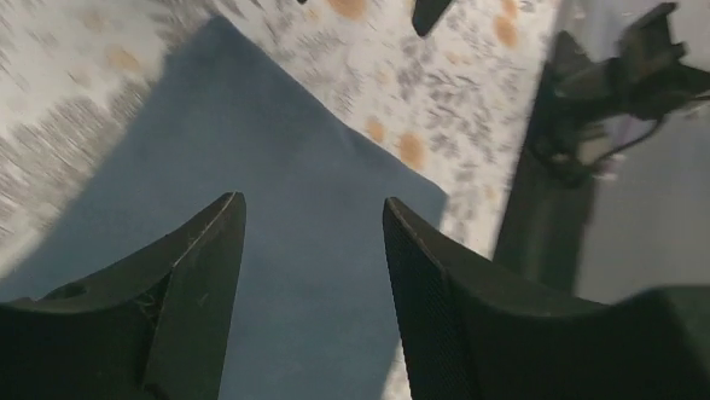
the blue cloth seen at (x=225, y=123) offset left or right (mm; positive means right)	-56
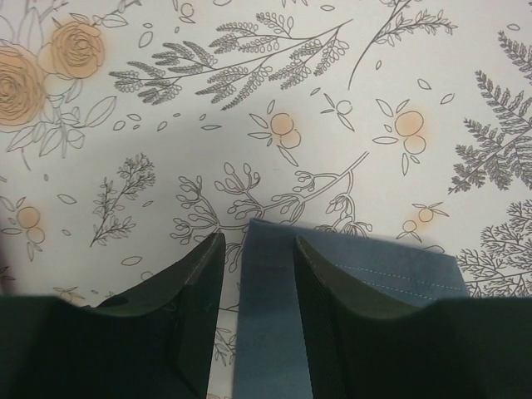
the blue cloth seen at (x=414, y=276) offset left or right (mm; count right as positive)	74
